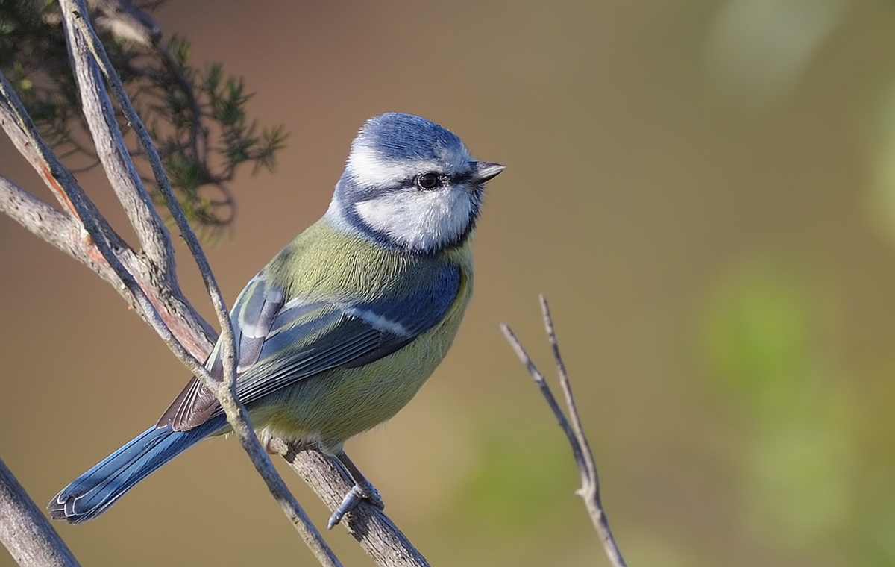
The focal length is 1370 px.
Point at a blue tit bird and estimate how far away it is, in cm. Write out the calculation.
Position in the image: (335, 313)
Edge pixels: (81, 521), (479, 163)
Apparent size = sqrt((479 - 81)**2 + (521 - 163)**2) = 535 px
True size ~ 10.0 cm
Depth = focal length * true size / apparent size = 1370 * 10.0 / 535 = 25.6 cm
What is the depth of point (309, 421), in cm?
24.8
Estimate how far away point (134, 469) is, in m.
0.226
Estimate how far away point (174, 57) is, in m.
0.235
